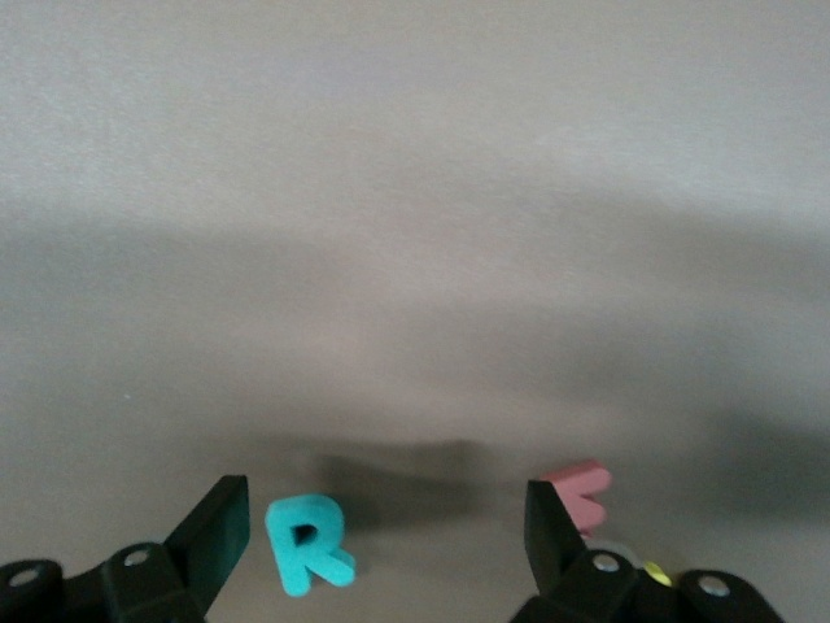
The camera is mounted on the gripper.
Prompt: Looking at the teal uppercase letter at (x=306, y=526), how wide is it? No need to be exact.
Response: 25 millimetres

Prompt: Estimate how far from the lens the teal uppercase letter at (x=306, y=526) is.
[A] 181 millimetres [B] 281 millimetres [C] 437 millimetres
Response: A

